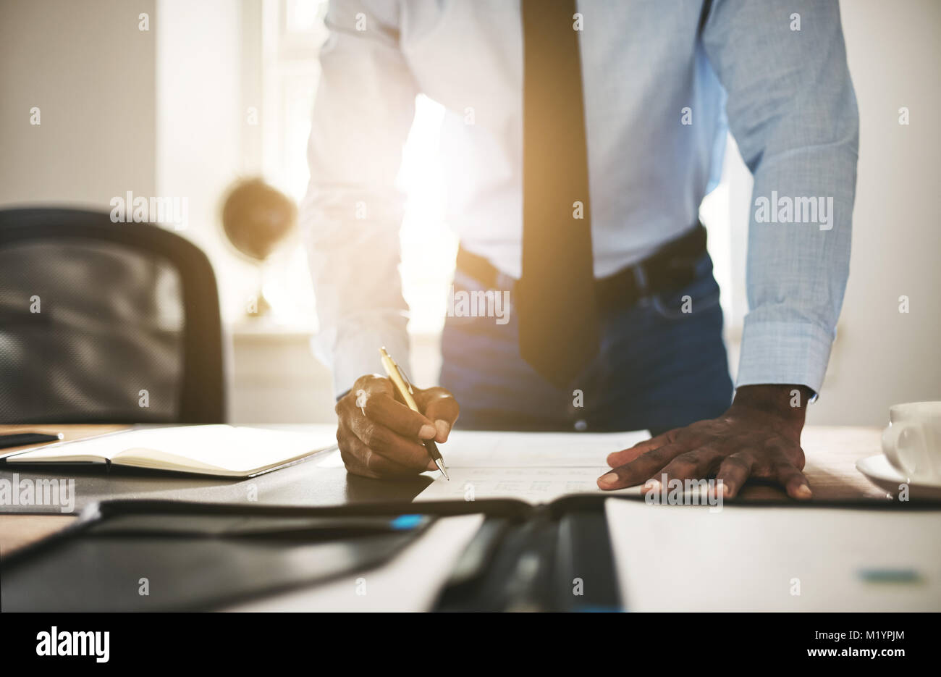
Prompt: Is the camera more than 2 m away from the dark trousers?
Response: no

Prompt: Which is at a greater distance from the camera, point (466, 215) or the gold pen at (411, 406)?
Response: point (466, 215)

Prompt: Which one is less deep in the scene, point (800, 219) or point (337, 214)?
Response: point (800, 219)

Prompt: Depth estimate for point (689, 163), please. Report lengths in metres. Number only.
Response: 0.851

